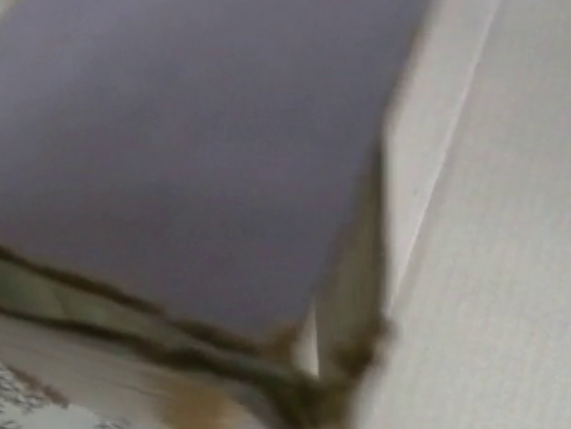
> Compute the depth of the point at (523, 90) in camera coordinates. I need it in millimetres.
Roughly 220 millimetres
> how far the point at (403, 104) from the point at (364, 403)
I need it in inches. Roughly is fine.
Roughly 3 inches
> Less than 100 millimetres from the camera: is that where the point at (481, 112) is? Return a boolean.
False
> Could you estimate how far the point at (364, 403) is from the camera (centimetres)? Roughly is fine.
Roughly 17 centimetres
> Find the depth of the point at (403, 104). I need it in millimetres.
Roughly 209 millimetres
